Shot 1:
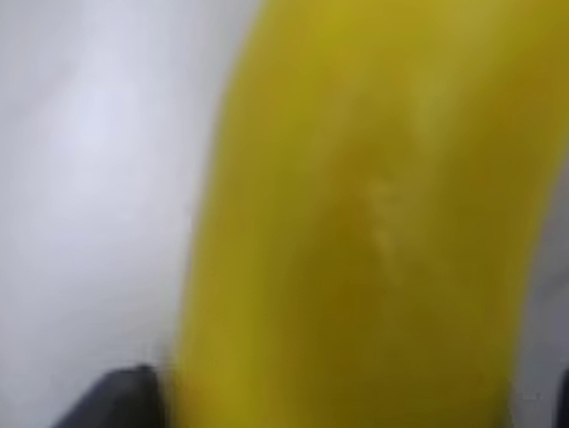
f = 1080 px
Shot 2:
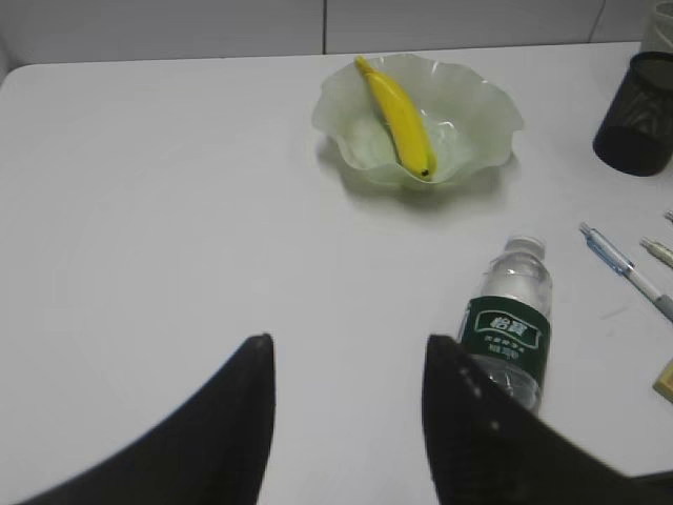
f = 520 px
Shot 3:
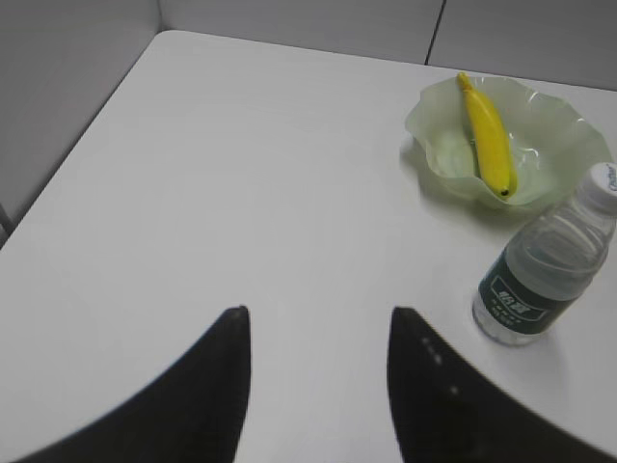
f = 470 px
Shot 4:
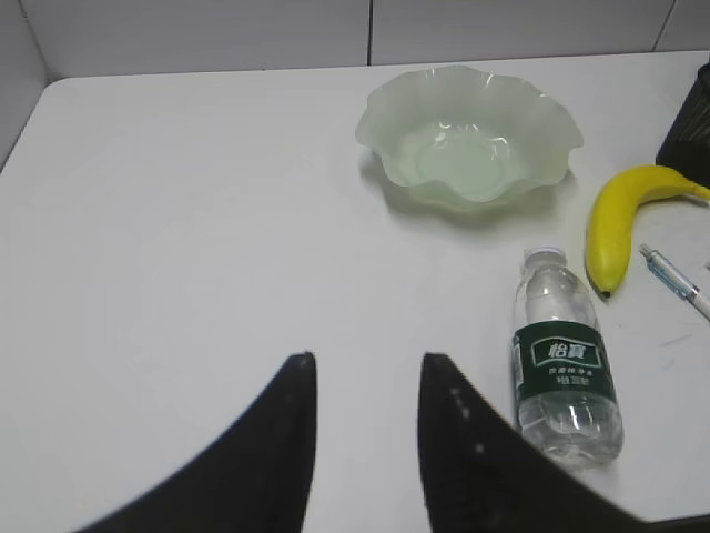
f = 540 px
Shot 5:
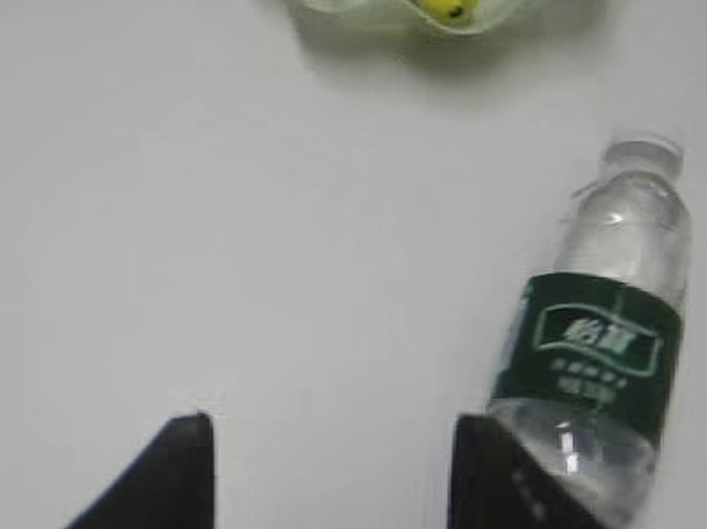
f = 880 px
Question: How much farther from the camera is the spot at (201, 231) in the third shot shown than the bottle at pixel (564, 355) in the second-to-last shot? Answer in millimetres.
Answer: 98 millimetres.

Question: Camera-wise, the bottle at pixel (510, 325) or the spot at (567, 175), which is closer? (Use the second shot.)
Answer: The bottle at pixel (510, 325).

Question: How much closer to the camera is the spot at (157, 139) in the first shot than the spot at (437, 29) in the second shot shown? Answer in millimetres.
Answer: 564 millimetres.

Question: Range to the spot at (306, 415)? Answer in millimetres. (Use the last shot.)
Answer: ~358 millimetres.

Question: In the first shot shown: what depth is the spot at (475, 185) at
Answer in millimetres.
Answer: ~105 millimetres.

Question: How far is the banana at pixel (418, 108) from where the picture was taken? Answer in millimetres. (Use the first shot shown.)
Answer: ~101 millimetres.

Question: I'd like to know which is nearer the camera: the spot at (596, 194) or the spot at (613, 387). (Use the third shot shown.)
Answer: The spot at (596, 194).

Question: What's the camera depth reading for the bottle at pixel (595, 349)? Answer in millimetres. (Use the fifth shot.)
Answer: ~318 millimetres.

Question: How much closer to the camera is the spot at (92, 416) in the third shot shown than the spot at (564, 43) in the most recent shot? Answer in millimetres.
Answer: 128 millimetres.

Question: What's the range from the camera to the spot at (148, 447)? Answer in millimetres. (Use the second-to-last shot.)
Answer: ~356 millimetres.

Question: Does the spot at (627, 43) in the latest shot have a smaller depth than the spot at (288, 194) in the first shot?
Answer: No.

